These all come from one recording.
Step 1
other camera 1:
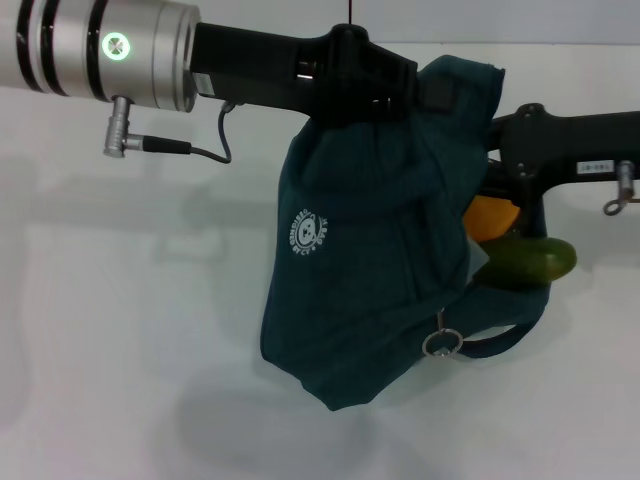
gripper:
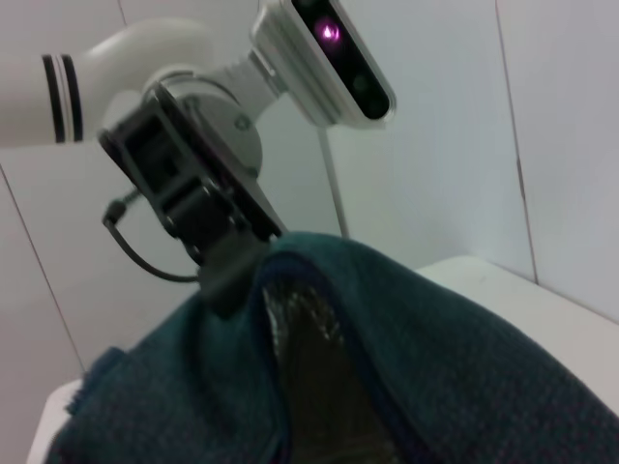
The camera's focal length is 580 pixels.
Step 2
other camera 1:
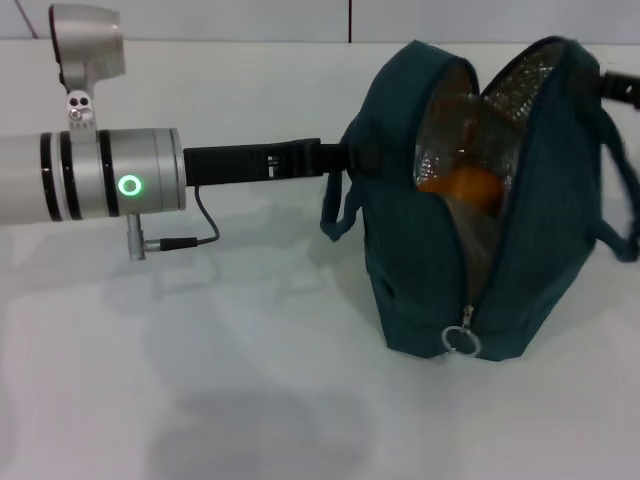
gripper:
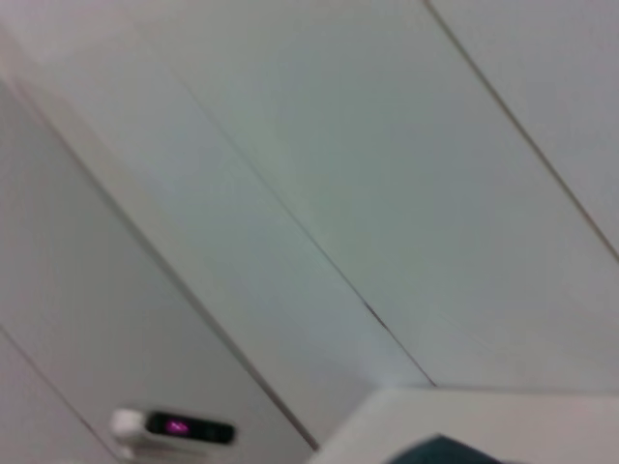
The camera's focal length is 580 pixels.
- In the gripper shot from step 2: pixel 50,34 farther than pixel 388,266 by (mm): 268
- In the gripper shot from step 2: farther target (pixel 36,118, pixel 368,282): pixel 36,118
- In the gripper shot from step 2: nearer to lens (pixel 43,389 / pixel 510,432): pixel 510,432
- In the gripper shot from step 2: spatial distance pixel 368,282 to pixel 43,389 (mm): 1070
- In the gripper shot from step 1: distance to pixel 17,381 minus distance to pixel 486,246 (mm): 783
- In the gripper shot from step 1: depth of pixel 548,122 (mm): 577
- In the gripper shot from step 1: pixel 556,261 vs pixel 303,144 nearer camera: pixel 556,261
